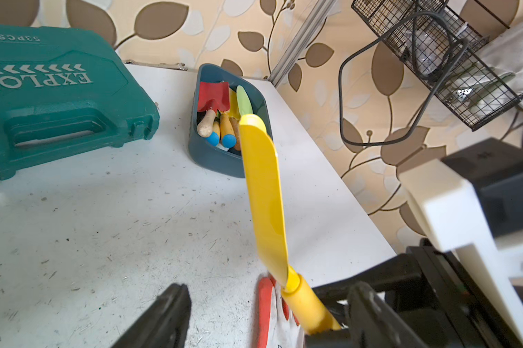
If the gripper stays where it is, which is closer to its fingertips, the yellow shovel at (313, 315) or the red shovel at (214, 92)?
the yellow shovel

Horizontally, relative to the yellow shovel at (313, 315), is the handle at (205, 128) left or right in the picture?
left

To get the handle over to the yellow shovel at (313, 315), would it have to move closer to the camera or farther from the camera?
closer

